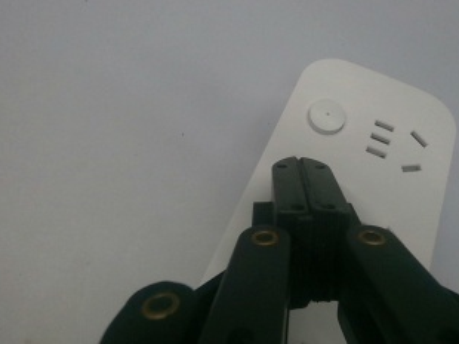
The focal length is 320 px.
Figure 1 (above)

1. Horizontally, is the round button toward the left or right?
Right
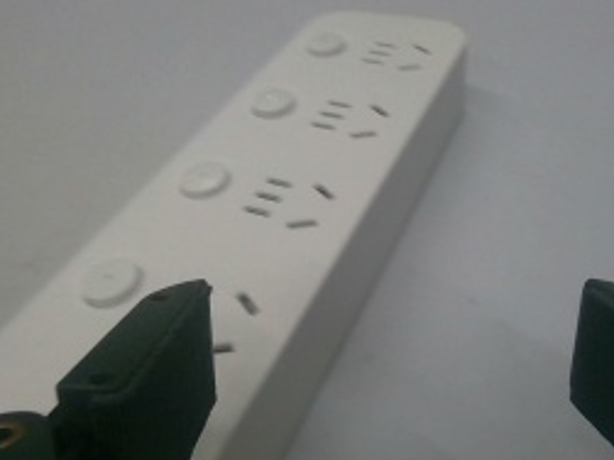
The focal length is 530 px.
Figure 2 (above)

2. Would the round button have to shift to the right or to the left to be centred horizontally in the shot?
Right
